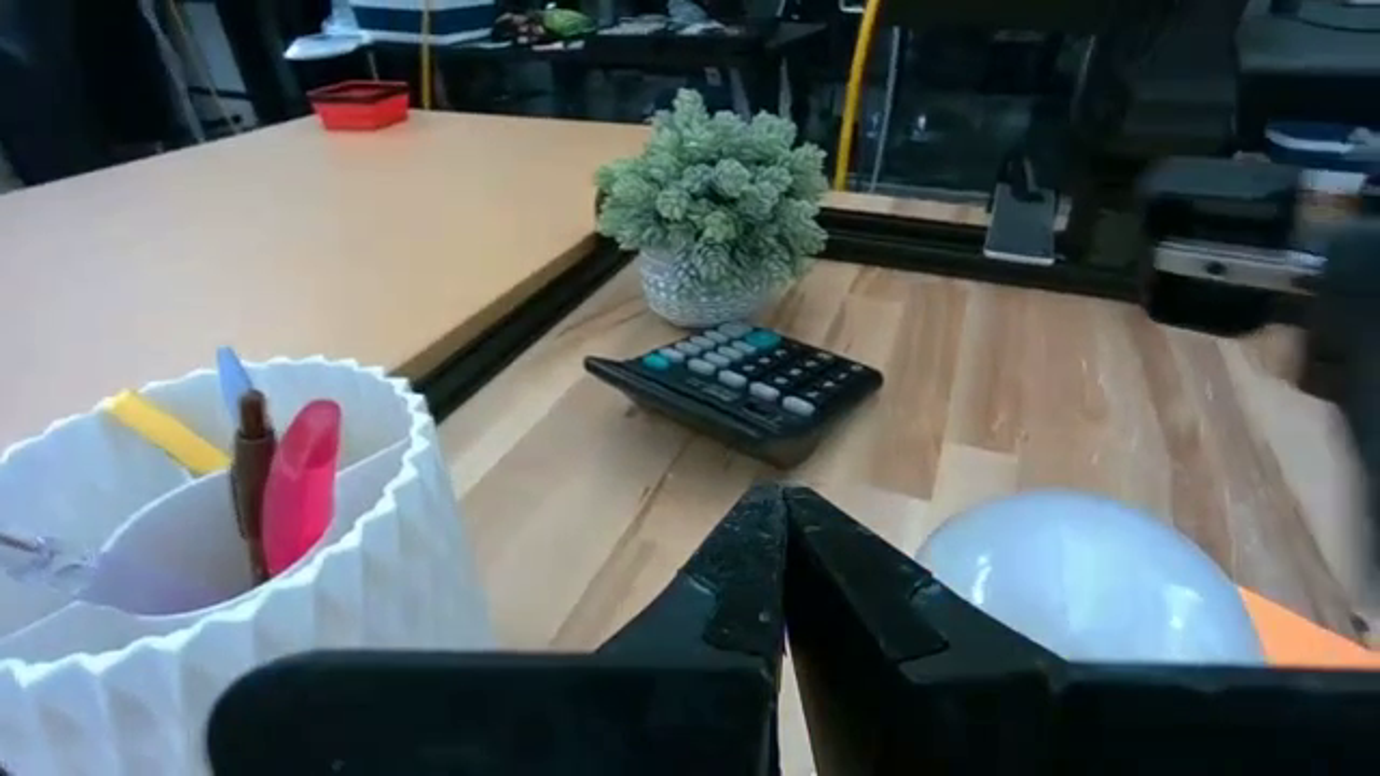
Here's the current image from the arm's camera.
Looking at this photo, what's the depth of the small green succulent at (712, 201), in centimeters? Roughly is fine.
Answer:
The small green succulent at (712, 201) sits about 42 cm away.
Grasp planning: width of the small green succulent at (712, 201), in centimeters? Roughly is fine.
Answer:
About 14 cm.
